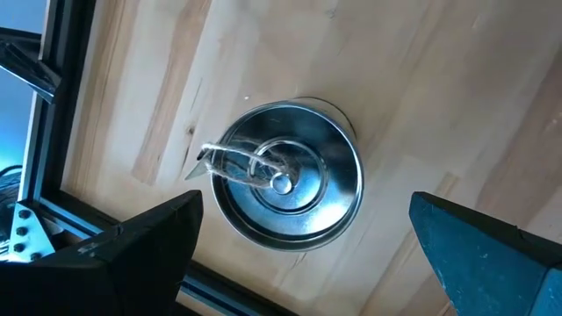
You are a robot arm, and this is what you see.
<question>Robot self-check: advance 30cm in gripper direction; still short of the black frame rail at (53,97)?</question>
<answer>No.</answer>
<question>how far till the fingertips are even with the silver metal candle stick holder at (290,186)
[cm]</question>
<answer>Approx. 2.9cm.</answer>
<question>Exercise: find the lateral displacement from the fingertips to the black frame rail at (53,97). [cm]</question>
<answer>20.0cm left, roughly.</answer>
